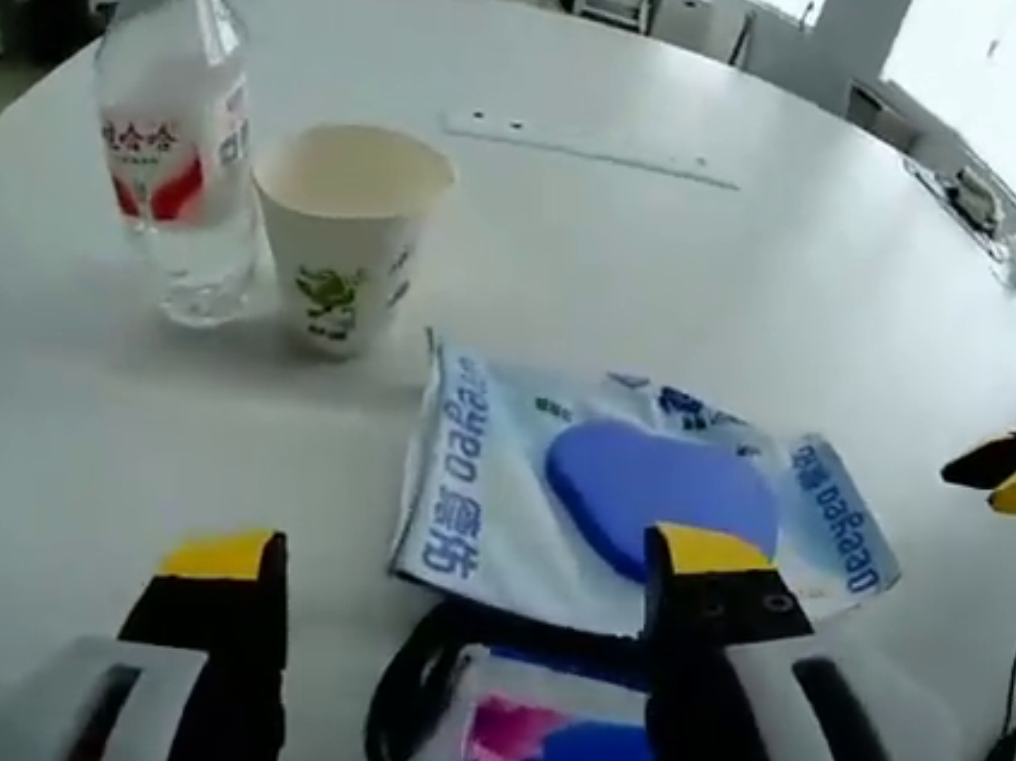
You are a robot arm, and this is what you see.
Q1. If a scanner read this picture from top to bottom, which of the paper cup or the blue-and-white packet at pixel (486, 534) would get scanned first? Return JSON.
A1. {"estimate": "the paper cup"}

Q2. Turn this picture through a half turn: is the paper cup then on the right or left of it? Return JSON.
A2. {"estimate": "right"}

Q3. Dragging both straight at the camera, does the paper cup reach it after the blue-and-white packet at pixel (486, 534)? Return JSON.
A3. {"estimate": "yes"}

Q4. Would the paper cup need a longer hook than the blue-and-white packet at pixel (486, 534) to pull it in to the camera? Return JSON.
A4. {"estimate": "yes"}

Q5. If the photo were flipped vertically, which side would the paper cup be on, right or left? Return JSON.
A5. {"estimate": "left"}

